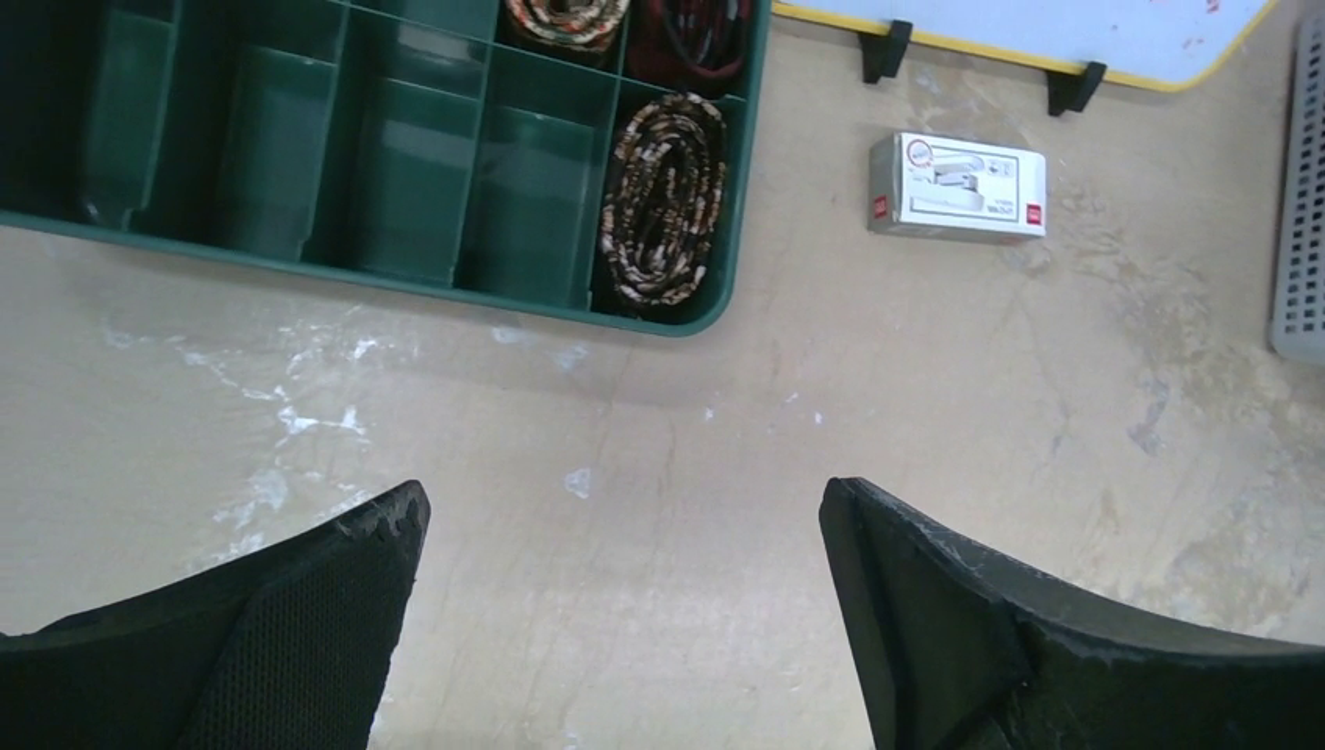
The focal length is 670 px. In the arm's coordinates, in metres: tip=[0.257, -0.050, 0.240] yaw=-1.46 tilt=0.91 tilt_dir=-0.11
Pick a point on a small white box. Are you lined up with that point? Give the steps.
Small white box: pixel (957, 185)
Spot straight below the gripper: (540, 444)
Error right in the picture ≈ 0.242 m
Error up in the picture ≈ 0.155 m
Picture right, in the arm's axes = (cos(yaw), sin(yaw)) = (cos(-1.46), sin(-1.46)) = (0.111, -0.994)
Picture up, in the arm's axes = (-sin(yaw), cos(yaw)) = (0.994, 0.111)
Move = error right · picture right + error up · picture up = 0.242 · (0.111, -0.994) + 0.155 · (0.994, 0.111) = (0.181, -0.223) m
New position = tip + move = (0.257, -0.050) + (0.181, -0.223) = (0.438, -0.273) m
Distance to move = √(0.181² + (-0.223)²) = 0.287 m
Lined up (within 0.02 m)? 0.287 ≥ 0.02, so no
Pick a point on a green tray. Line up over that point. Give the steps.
Green tray: pixel (391, 174)
Spot straight below the gripper: (540, 444)
Error right in the picture ≈ -0.079 m
Error up in the picture ≈ 0.141 m
Picture right, in the arm's axes = (cos(yaw), sin(yaw)) = (cos(-1.46), sin(-1.46)) = (0.111, -0.994)
Picture up, in the arm's axes = (-sin(yaw), cos(yaw)) = (0.994, 0.111)
Move = error right · picture right + error up · picture up = -0.079 · (0.111, -0.994) + 0.141 · (0.994, 0.111) = (0.131, 0.094) m
New position = tip + move = (0.257, -0.050) + (0.131, 0.094) = (0.388, 0.044) m
Distance to move = √(0.131² + 0.094²) = 0.161 m
Already lined up (within 0.02 m)? 0.161 ≥ 0.02, so no
